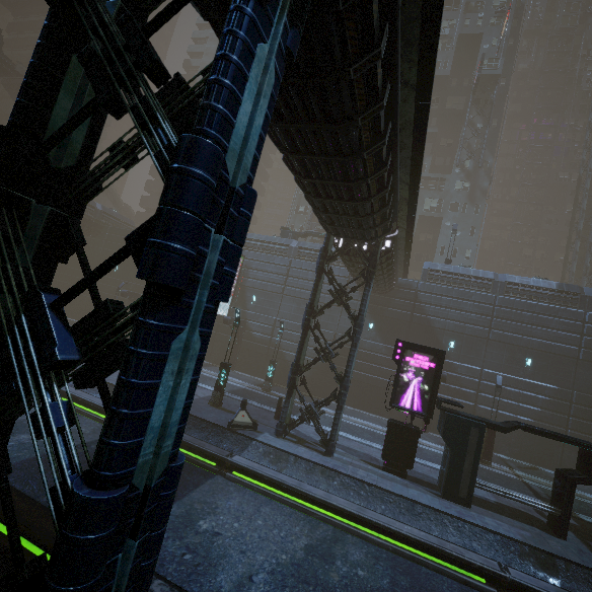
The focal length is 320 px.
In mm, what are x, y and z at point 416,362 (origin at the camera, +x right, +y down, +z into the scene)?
(5746, 3169, 15445)

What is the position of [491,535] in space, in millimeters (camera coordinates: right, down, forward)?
(7094, 8709, 11697)

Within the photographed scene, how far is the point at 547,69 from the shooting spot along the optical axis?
6390cm

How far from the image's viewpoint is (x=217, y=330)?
3294 cm

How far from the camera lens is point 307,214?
156 feet

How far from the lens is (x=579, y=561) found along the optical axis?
36.3 ft

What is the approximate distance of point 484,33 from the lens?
1638 inches

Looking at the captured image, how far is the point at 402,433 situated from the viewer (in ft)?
48.9

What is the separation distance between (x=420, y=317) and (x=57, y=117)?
27.3 metres

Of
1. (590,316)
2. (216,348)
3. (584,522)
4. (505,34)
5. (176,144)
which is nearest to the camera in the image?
(176,144)

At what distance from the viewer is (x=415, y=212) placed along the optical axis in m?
15.5

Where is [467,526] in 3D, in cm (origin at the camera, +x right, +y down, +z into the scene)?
(637, 855, 1195)

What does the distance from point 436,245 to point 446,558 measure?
3907 cm

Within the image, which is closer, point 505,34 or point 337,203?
point 337,203

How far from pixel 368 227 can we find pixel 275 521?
37.7 feet

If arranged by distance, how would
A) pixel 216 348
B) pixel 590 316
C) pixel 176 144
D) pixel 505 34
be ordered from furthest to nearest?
pixel 505 34 → pixel 216 348 → pixel 590 316 → pixel 176 144

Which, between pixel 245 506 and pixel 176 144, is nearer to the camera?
pixel 176 144

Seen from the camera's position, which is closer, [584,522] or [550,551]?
[550,551]

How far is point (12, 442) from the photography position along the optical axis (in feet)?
38.5

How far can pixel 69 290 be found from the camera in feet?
10.2

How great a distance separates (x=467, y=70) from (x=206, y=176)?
5686 cm

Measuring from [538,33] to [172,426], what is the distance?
98421 mm

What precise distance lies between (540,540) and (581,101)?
8268cm
